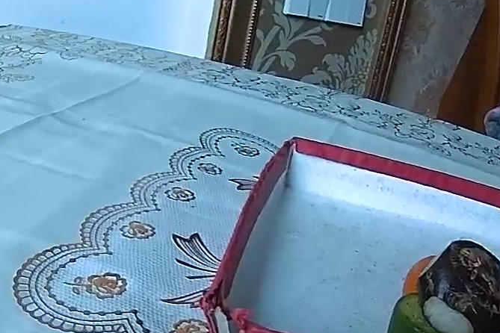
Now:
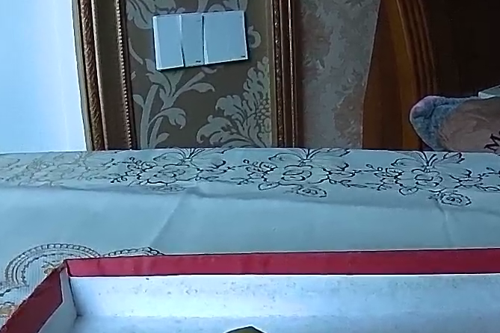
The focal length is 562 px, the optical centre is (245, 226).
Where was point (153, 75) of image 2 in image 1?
[278, 17]
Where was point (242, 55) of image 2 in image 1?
[357, 22]
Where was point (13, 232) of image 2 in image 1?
[192, 112]
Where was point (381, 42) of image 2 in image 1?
[474, 45]
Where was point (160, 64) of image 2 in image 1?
[287, 9]
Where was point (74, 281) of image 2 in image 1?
[296, 156]
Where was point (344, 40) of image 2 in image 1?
[442, 34]
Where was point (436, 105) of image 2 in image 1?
out of view
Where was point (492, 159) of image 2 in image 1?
out of view
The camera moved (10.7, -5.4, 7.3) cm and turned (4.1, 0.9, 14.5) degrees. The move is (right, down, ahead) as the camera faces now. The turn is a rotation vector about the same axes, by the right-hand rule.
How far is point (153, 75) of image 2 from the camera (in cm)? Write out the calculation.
In image 1: (278, 17)
Lens distortion: too large to triangulate
Depth ≈ 87.9 cm
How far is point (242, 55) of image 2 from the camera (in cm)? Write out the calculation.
In image 1: (357, 22)
Lens distortion: too large to triangulate
Depth ≈ 95.4 cm
